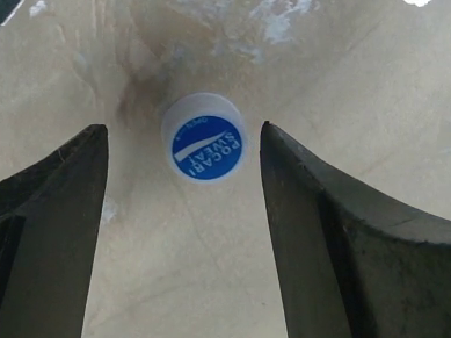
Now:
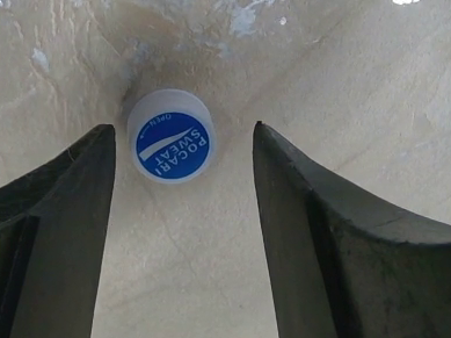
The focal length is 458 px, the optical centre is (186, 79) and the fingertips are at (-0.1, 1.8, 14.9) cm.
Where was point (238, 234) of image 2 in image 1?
[263, 233]
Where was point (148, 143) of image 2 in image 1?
[184, 145]
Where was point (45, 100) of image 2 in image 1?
[84, 101]
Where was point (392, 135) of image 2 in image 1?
[417, 141]
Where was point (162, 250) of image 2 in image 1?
[190, 247]
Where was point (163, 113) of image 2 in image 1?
[200, 116]
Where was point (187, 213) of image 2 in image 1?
[215, 212]
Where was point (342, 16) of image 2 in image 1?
[373, 26]
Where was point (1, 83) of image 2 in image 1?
[42, 83]
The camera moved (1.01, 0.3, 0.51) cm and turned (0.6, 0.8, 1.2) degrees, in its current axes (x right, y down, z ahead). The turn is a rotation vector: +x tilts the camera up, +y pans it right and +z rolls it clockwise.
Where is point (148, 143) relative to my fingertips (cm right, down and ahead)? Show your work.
In image 1: (184, 145)
Lens distortion: small
Corrected for the turn = (184, 145) rotated by (-0.6, -0.8, -1.2) degrees = (179, 150)
Disparity in x = 179 - 148 = 31 px
Pixels from centre = 179 - 186 = -7 px
Depth = (focal length · move right - pixels from centre · move ahead) / disparity = (458 · 1.01 - (-7) · 0.51) / 31 = (462.58 - (-3.57)) / 31 = 466.15 / 31 = 15.0 cm
Right of the camera = (x - centre x) · depth / focal length = (148 - 186) · 15.0 / 458 = -1.2 cm
Down from the camera = (y - centre y) · depth / focal length = (143 - 79) · 15.0 / 458 = 2.1 cm
Offset = (right, down, depth) - fingertips = (-1.2, 2.1, 15.0) - (-0.1, 1.8, 14.9) = (-1.1, 0.3, 0.1) cm
If I closed now, would that point be between the fingertips? yes
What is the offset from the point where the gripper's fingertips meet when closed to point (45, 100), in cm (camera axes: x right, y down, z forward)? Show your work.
In image 1: (84, 101)
Lens distortion: small
Corrected for the turn = (84, 101) rotated by (-0.6, -0.8, -1.2) degrees = (78, 108)
Disparity in x = 78 - 45 = 33 px
Pixels from centre = 78 - 186 = -108 px
Depth = (focal length · move right - pixels from centre · move ahead) / disparity = (458 · 1.01 - (-108) · 0.51) / 33 = (462.58 - (-55.08)) / 33 = 517.66 / 33 = 15.7 cm
Right of the camera = (x - centre x) · depth / focal length = (45 - 186) · 15.7 / 458 = -4.8 cm
Down from the camera = (y - centre y) · depth / focal length = (100 - 79) · 15.7 / 458 = 0.7 cm
Offset = (right, down, depth) - fingertips = (-4.8, 0.7, 15.7) - (-0.1, 1.8, 14.9) = (-4.7, -1.1, 0.8) cm
If I closed now, would that point be between the fingertips? maybe
